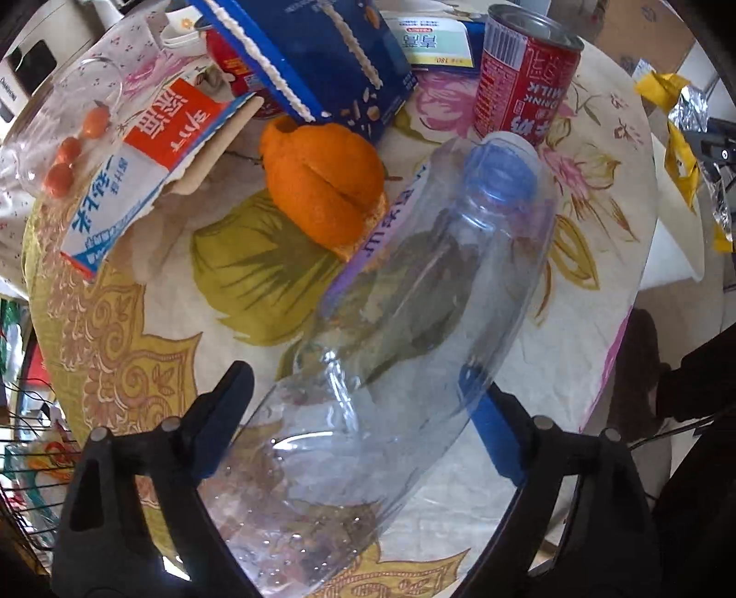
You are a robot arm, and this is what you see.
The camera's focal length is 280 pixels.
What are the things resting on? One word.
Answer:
Table
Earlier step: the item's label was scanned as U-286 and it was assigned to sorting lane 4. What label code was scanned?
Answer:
U-286
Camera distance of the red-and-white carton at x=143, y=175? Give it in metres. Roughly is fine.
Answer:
Maybe 0.11m.
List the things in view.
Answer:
Clear plastic bottle, orange fruit, red can, blue package, torn carton, small reddish fruits in clear plastic
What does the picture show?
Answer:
A gripper's jaws are around a clear plastic bottle over a cluttered table with a floral cloth, near an orange fruit, a red can and some packaging.
